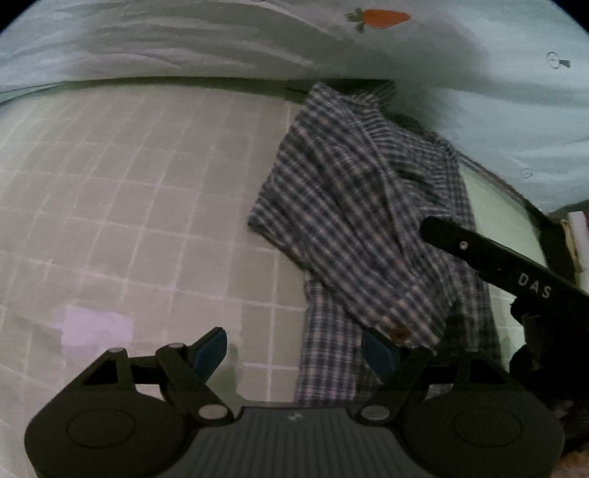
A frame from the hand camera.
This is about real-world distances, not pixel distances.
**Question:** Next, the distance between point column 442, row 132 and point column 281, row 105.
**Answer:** 26.8 cm.

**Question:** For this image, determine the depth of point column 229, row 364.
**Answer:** 17.1 cm.

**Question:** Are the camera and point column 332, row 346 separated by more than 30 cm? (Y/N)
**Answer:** N.

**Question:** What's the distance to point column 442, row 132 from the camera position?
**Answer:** 37.4 cm.

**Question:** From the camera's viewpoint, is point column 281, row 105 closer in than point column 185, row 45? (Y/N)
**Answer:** N.

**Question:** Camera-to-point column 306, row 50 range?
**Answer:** 26.0 cm.

